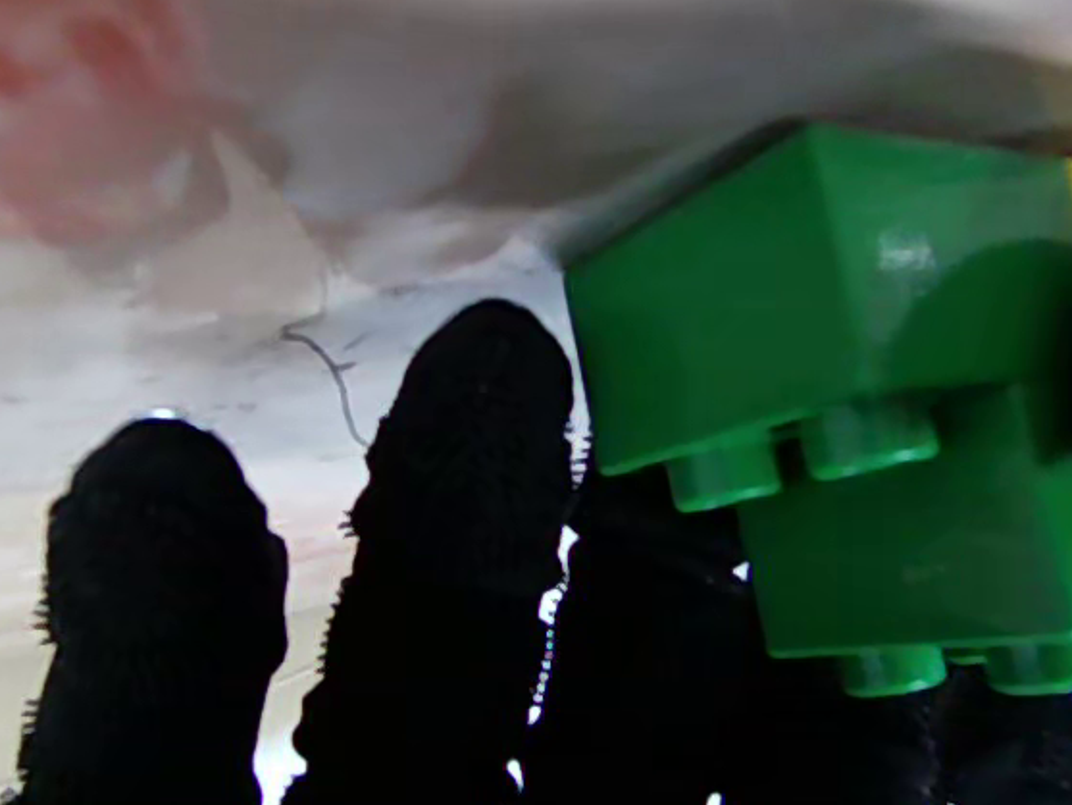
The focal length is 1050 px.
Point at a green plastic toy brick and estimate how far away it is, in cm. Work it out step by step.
Pixel: (816, 324)
Edge pixels: (774, 143), (944, 660)
Span in the image = sqrt((944 - 774)^2 + (660 - 143)^2) = 544 px
Physical span ≈ 4.1 cm
Distance = focal length * physical span / span in the image = 1050 * 4.1 / 544 = 7.9 cm
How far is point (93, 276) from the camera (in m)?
0.078
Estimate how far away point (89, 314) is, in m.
0.085
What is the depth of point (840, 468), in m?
0.074
